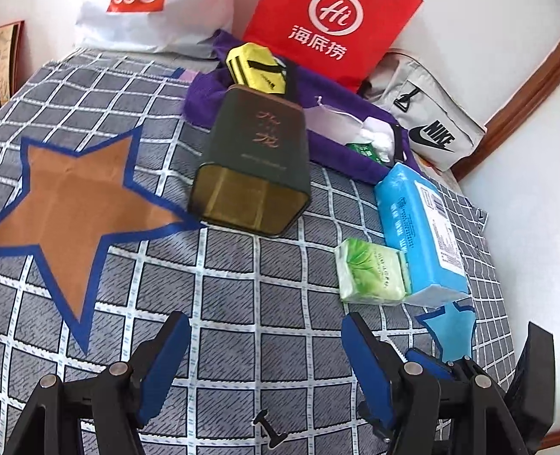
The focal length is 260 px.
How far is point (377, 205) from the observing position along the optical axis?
0.323 m

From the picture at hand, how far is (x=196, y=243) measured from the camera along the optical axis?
0.188 m

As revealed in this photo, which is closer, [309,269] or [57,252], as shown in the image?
[57,252]

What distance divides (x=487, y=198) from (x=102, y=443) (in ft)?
2.954

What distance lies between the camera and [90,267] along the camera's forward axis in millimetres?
140

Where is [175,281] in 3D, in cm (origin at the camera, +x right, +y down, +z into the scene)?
(-7.1, 3.6, 16.5)

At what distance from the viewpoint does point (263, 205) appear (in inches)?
7.37

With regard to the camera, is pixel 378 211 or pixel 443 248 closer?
pixel 443 248

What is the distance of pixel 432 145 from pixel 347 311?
0.469 metres

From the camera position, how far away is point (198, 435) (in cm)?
11.7

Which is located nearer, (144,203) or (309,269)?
(144,203)

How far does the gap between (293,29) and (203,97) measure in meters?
0.242

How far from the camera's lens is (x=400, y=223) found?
274 mm

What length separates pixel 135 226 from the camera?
17.1 centimetres

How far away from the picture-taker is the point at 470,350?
0.267 m

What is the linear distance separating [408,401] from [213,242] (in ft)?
0.548

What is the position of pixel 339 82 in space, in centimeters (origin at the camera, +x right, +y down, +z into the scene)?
(11.0, -26.5, 41.9)
